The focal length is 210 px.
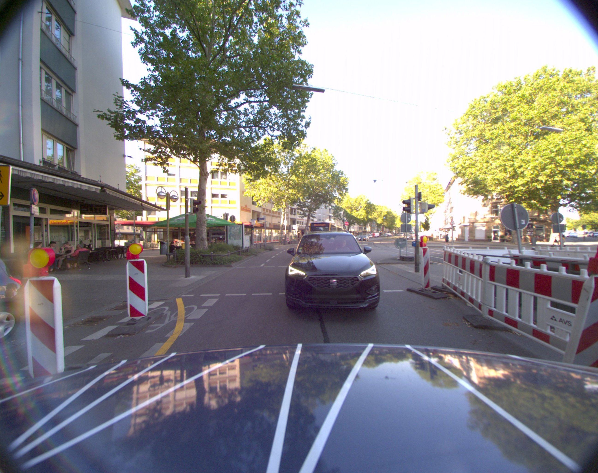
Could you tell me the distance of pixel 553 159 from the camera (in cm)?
2098

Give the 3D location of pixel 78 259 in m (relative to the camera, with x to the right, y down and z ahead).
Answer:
(-9.68, 0.89, 9.18)

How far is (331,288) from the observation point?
11.4ft

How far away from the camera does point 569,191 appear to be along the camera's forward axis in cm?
2999

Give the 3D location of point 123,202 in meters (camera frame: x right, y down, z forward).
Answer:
(-10.30, -2.13, 12.27)

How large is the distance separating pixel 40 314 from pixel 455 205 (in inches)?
2652

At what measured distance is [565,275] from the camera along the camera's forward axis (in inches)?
128

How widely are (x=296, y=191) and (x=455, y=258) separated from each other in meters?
25.4

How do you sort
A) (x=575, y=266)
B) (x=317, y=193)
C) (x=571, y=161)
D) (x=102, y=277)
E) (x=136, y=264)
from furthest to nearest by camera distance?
(x=317, y=193) > (x=571, y=161) > (x=136, y=264) > (x=102, y=277) > (x=575, y=266)

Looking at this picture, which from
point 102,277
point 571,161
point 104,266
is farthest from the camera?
point 571,161

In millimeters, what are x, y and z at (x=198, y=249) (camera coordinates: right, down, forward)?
(-5791, 625, 11924)

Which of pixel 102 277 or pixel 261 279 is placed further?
pixel 102 277

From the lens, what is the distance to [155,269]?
1035 cm

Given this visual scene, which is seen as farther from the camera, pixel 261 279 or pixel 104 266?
pixel 104 266

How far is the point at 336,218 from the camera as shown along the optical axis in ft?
248

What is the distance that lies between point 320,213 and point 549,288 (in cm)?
7162

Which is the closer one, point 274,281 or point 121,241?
point 274,281

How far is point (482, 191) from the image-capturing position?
26110mm

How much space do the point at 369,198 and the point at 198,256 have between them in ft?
244

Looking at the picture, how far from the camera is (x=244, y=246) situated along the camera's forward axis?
62.6 feet

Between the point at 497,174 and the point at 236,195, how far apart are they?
33612 mm

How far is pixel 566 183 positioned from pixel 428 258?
1538 inches

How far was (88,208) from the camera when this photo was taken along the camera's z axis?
1194 centimetres
